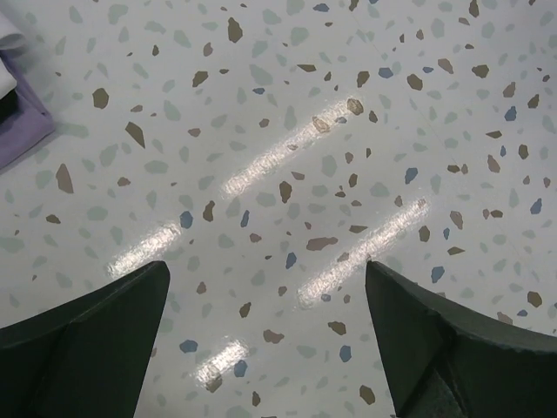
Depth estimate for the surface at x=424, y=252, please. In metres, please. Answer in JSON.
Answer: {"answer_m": 0.339}
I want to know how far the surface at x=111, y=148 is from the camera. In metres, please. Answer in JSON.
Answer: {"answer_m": 0.305}
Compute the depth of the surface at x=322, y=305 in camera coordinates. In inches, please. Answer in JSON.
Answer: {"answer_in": 12.7}
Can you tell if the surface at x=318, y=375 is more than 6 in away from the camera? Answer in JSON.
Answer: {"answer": true}
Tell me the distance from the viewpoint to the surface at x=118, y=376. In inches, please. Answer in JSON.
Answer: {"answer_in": 4.0}
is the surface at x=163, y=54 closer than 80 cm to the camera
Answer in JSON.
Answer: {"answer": true}
